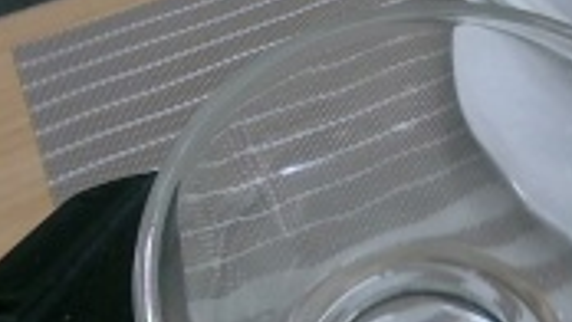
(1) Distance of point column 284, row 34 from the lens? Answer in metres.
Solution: 0.304 metres
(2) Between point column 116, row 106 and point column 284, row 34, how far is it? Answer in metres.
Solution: 0.074 metres
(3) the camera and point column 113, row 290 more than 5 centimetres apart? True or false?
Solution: true
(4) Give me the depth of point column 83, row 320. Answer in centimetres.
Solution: 7.8 centimetres
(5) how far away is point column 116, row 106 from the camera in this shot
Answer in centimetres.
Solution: 29.4 centimetres
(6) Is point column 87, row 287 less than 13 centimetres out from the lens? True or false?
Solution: true
